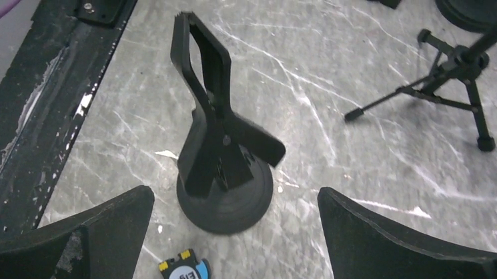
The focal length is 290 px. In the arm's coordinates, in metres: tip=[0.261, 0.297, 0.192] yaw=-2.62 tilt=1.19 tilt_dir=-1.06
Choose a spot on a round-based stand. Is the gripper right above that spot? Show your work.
Round-based stand: pixel (225, 213)
Where the gripper would land: (232, 194)
Gap right in the image ≈ -0.011 m
Gap up in the image ≈ 0.012 m, after correcting for the viewing angle (in raw pixels, the point is below the landing spot)
Image right, in the arm's axes = (cos(yaw), sin(yaw)) = (cos(-2.62), sin(-2.62)) = (-0.867, -0.498)
Image up, in the arm's axes = (-sin(yaw), cos(yaw)) = (0.498, -0.867)
Move = gap right × image right + gap up × image up = -0.011 × (-0.867, -0.498) + 0.012 × (0.498, -0.867) = (0.016, -0.005) m
Goal = tip + move = (0.261, 0.297) + (0.016, -0.005) = (0.277, 0.292) m
Distance to move = √(0.016² + (-0.005)²) = 0.017 m
Lined up (within 0.02 m)? 0.017 < 0.02, so yes
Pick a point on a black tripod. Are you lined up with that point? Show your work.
Black tripod: pixel (465, 63)
Where the gripper would land: (232, 194)
Gap right in the image ≈ 0.231 m
Gap up in the image ≈ 0.151 m
Image right, in the arm's axes = (cos(yaw), sin(yaw)) = (cos(-2.62), sin(-2.62)) = (-0.867, -0.498)
Image up, in the arm's axes = (-sin(yaw), cos(yaw)) = (0.498, -0.867)
Move = gap right × image right + gap up × image up = 0.231 × (-0.867, -0.498) + 0.151 × (0.498, -0.867) = (-0.125, -0.246) m
Goal = tip + move = (0.261, 0.297) + (-0.125, -0.246) = (0.136, 0.051) m
Distance to move = √((-0.125)² + (-0.246)²) = 0.276 m
Lined up (within 0.02 m)? 0.276 ≥ 0.02, so no
